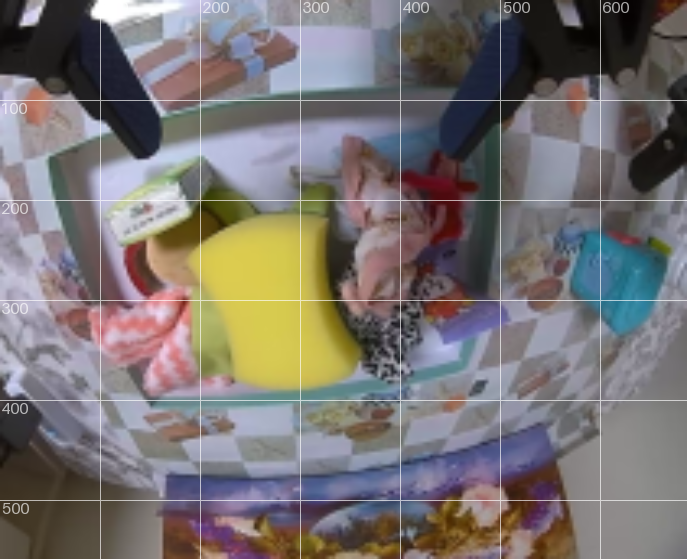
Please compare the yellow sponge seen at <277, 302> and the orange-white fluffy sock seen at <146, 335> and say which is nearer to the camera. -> The yellow sponge
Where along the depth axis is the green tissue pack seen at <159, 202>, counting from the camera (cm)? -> 13.8 cm
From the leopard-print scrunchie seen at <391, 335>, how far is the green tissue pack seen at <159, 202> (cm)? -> 16.1 cm
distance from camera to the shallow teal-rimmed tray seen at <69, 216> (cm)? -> 16.7 cm
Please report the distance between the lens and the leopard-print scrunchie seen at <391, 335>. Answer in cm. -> 21.8 cm
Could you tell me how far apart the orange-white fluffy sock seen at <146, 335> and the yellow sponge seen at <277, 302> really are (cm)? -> 10.3 cm
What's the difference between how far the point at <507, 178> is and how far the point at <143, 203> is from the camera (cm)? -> 9.7 cm
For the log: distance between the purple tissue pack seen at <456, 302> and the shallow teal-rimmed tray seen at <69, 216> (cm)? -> 27.2 cm
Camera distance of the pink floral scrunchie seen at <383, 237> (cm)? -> 16.3 cm
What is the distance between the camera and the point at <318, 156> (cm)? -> 20.2 cm
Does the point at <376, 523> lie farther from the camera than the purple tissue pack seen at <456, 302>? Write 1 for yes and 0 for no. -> 1
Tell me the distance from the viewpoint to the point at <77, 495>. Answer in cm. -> 35.2 cm
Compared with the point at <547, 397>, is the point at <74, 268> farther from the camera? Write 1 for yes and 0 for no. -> 0
